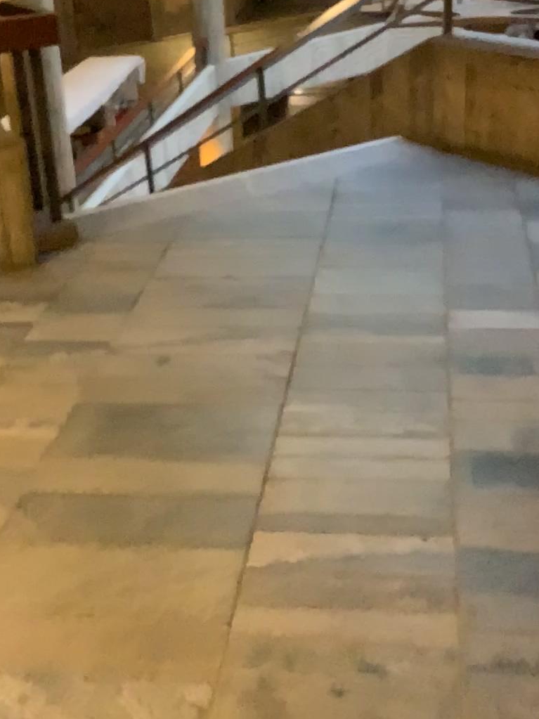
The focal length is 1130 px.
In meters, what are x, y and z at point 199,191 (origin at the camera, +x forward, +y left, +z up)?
(4.93, 0.31, 0.74)

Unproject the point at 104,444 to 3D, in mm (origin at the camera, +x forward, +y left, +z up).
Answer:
(3058, 442, -224)

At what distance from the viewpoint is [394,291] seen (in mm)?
3872

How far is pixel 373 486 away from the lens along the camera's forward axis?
9.16ft

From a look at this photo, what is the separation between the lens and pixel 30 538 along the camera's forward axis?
2.68 m

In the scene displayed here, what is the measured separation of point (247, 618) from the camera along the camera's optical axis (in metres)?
2.38

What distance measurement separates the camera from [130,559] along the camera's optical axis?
258 centimetres

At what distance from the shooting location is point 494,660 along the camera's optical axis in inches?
87.8

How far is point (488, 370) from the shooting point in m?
3.30

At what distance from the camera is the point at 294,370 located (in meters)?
3.39

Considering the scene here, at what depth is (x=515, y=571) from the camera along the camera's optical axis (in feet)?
8.10

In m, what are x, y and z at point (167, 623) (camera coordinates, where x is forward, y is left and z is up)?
(2.38, 0.21, -0.54)
